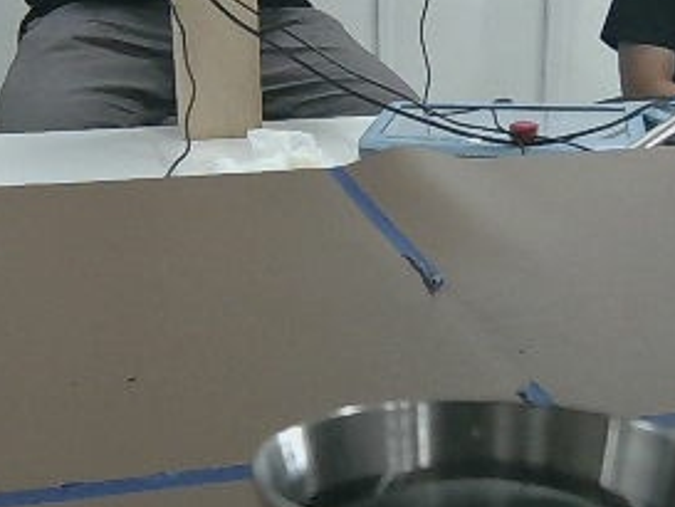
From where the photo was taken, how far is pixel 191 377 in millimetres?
445

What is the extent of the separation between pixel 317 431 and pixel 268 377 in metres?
0.238

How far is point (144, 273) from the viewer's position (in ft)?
1.857

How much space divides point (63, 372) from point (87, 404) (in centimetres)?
3.3

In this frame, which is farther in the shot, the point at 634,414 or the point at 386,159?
the point at 386,159

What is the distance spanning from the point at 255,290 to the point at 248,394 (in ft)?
0.381

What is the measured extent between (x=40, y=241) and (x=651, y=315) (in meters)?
0.320

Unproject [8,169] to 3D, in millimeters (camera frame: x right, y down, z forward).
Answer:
(-347, -89, 1230)

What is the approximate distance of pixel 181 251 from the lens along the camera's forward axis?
0.600m

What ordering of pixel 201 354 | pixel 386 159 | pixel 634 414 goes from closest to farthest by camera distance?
pixel 634 414 → pixel 201 354 → pixel 386 159

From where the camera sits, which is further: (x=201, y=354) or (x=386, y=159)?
(x=386, y=159)

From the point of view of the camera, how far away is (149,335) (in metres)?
0.488

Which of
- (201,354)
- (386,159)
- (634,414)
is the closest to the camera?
(634,414)

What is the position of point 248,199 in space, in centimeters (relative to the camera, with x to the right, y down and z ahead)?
(-5.3, -3.3, 69.5)

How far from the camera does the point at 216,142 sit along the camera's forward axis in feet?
4.362

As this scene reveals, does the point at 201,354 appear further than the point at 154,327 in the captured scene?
No

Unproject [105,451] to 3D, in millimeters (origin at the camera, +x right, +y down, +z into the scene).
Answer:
(-78, 66, 389)

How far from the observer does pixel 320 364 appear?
1.495ft

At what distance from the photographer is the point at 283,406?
0.419m

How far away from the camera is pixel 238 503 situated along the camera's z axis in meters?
0.355

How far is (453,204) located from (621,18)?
1.382 m

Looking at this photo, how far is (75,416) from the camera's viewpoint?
0.416 m

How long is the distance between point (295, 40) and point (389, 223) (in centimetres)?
107.5
